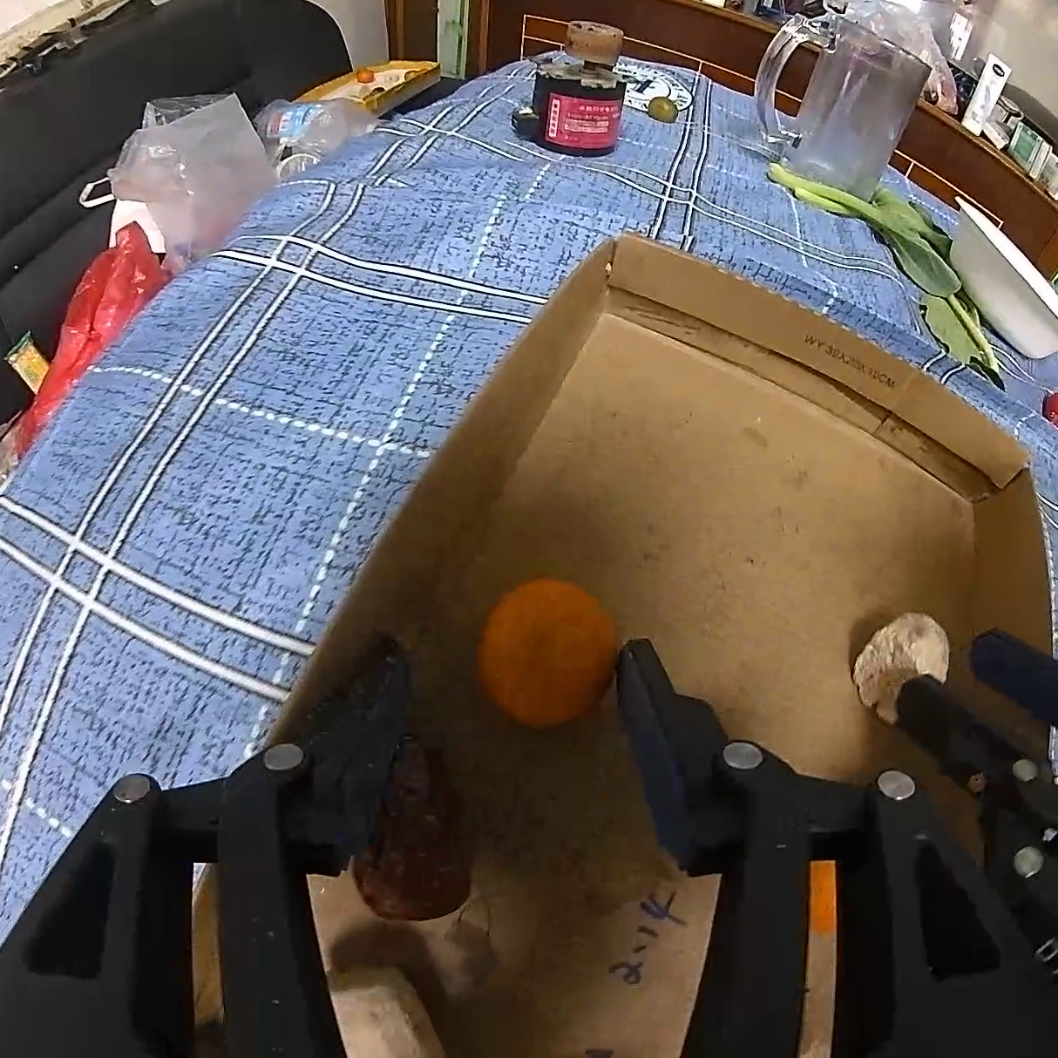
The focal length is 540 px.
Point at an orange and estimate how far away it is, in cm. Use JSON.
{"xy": [547, 654], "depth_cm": 11.3}
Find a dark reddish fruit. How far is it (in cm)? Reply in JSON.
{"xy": [412, 841], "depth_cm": 9.5}
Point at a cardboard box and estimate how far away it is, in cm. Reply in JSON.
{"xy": [848, 370], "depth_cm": 17.3}
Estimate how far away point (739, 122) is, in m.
0.353
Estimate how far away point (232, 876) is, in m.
0.049
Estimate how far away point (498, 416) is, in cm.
14.4
